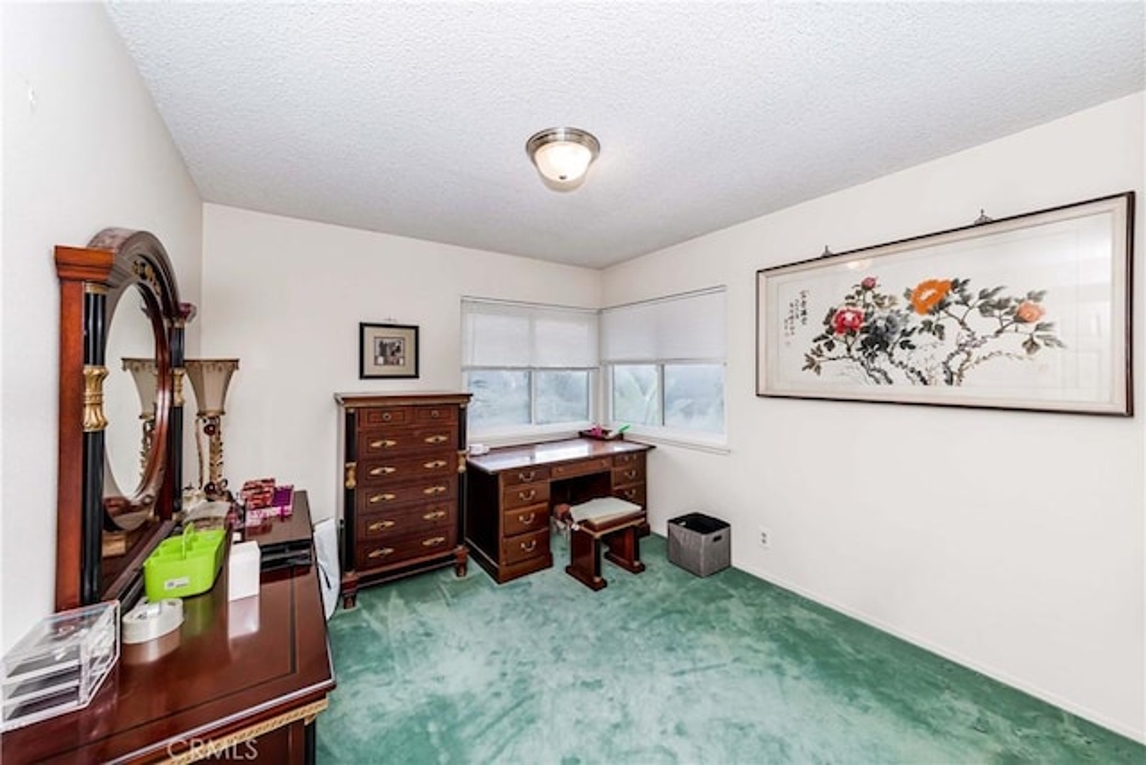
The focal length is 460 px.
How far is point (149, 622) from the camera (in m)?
1.11
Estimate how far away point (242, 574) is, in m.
1.33
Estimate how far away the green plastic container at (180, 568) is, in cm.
130.8
